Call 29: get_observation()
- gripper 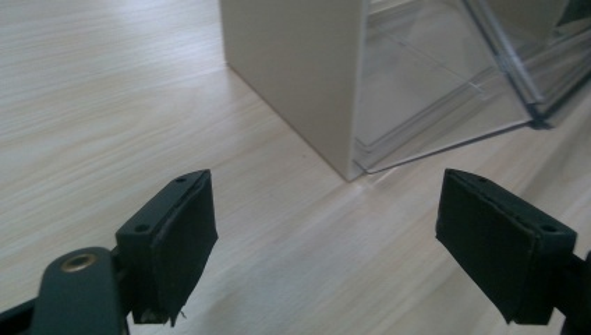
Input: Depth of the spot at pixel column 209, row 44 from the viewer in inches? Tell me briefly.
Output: Somewhere near 8.8 inches.
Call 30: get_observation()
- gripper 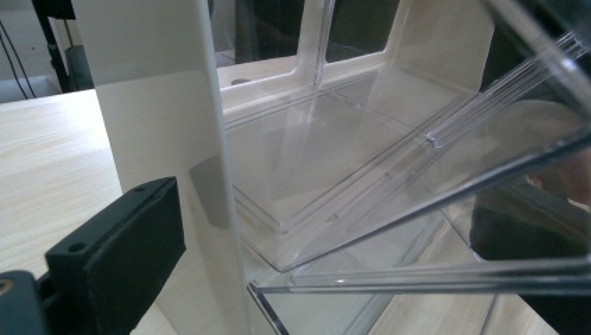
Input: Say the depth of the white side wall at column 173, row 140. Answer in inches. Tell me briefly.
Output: Roughly 3.2 inches from the viewpoint.
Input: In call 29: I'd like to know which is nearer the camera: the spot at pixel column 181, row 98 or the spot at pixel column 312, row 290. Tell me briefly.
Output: Looks like the spot at pixel column 312, row 290.
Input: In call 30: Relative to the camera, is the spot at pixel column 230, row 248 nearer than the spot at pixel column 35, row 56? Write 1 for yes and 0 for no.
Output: 1
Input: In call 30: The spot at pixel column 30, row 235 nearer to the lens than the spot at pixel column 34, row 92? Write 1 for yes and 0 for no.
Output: 1
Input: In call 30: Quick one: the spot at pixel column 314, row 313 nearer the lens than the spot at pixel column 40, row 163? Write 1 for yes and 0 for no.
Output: 1
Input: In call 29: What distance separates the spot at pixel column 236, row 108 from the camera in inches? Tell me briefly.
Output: It's 7.3 inches away.
